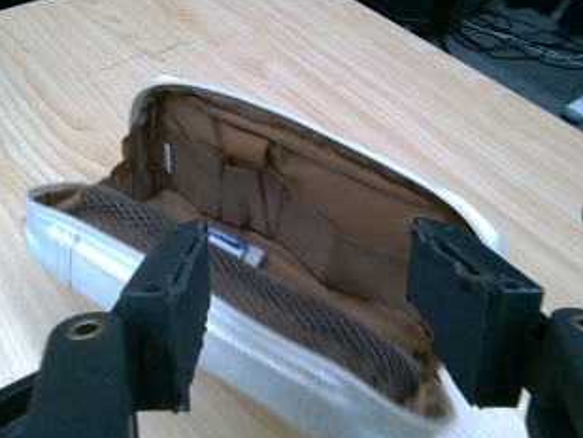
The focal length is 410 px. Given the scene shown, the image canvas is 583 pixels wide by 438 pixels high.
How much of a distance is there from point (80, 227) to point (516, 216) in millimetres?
299

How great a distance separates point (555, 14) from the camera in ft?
6.349

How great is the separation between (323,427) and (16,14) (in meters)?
0.491

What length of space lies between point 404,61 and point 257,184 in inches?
10.69

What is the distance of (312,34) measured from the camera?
0.438 meters

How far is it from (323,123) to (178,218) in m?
0.154

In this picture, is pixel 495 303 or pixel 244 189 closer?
pixel 495 303

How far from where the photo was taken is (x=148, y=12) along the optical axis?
1.426ft

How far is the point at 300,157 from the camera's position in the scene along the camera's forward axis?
0.210 meters

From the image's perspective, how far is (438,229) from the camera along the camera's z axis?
0.097 metres

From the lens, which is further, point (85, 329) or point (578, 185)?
point (578, 185)

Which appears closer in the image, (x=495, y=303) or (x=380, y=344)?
(x=495, y=303)

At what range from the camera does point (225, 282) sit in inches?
7.71

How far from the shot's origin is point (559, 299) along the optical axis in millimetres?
279

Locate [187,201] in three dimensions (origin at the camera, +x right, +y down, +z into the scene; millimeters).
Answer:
(-71, -12, 277)

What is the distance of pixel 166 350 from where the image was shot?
70 millimetres

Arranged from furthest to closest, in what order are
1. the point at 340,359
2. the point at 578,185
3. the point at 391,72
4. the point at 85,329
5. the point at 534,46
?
the point at 534,46 > the point at 391,72 > the point at 578,185 > the point at 340,359 > the point at 85,329

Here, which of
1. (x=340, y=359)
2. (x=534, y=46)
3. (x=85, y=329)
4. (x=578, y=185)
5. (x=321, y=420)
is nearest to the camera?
(x=85, y=329)

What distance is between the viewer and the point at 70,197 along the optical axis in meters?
0.217

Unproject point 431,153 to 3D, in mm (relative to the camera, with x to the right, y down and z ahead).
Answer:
(117, -55, 348)

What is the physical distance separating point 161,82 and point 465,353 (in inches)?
7.74

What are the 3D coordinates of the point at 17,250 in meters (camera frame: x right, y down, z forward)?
(-0.178, 0.020, 0.258)

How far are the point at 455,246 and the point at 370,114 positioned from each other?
30.1cm
